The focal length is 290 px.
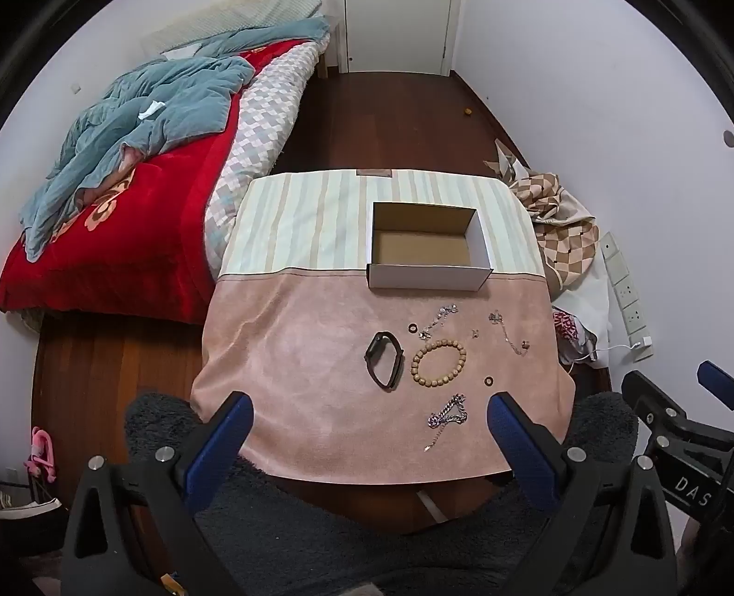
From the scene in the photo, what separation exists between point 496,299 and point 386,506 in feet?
2.066

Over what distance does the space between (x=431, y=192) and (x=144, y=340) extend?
1.097 meters

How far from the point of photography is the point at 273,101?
705 millimetres

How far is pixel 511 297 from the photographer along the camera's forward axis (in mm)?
428

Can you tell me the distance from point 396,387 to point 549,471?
31.8 centimetres

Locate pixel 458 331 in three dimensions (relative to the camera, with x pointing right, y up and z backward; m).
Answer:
(0.135, -0.049, -0.403)

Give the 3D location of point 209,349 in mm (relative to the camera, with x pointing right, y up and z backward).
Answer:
(-239, -75, -380)

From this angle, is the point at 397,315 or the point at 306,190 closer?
the point at 397,315

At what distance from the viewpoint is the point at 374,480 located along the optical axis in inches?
12.26

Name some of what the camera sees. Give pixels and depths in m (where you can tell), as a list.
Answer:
- wooden bead bracelet (439,363)
- dark fuzzy seat (319,529): 0.240 m
- thick silver chain (447,412)
- cloth-covered table (296,367): 0.379 m
- black wristband (384,361): 0.384 m
- bed (134,181)

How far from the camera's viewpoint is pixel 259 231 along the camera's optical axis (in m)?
0.484

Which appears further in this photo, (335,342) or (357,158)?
(357,158)

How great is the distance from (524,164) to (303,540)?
1599 millimetres

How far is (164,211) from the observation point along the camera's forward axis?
1.475 feet

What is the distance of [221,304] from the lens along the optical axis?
0.420m

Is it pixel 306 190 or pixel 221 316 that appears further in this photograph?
pixel 306 190

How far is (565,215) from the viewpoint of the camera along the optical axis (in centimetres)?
76.8

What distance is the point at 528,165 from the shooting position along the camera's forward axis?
1139mm
